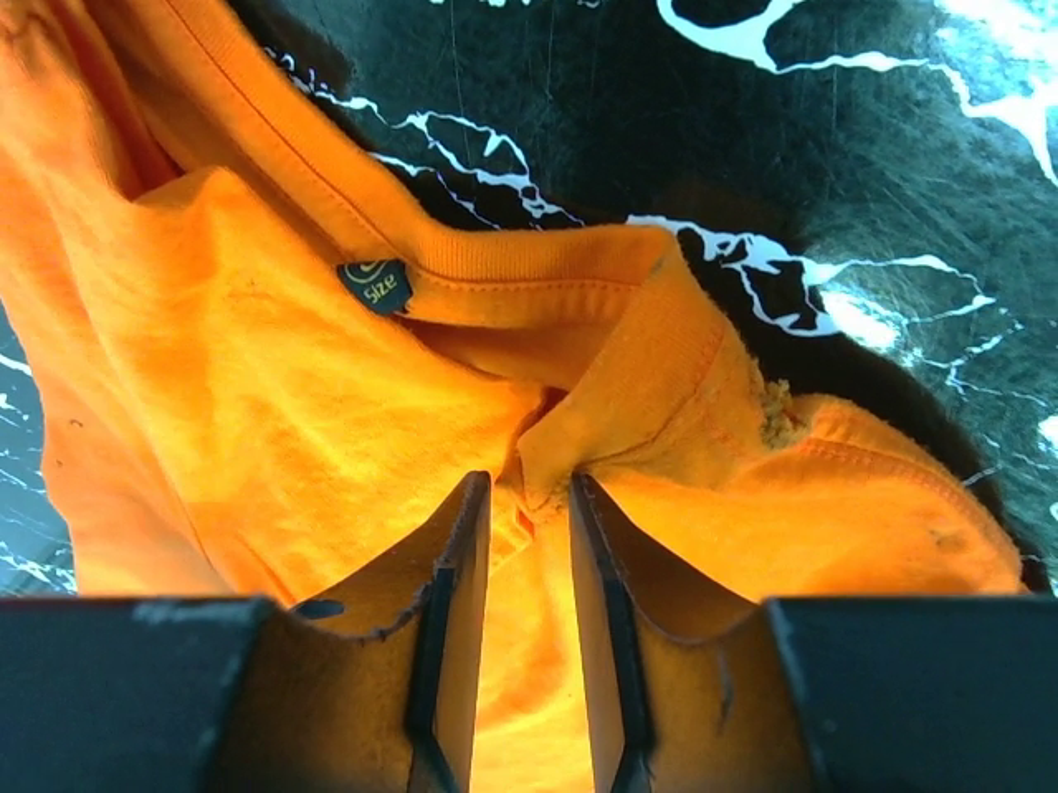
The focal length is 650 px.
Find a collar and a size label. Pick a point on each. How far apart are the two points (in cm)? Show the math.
Collar: at (546, 273), depth ≈ 13.4 cm
Size label: at (377, 286), depth ≈ 14.0 cm
Offset across the image ≈ 3.6 cm
Depth offset = 14.0 - 13.4 = 0.6 cm
Total distance = √(offset across the image² + depth offset²) = √(3.6² + 0.6²) = 3.6 cm
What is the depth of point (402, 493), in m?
0.200
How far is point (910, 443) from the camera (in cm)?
13.8
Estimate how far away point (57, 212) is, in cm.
14.3
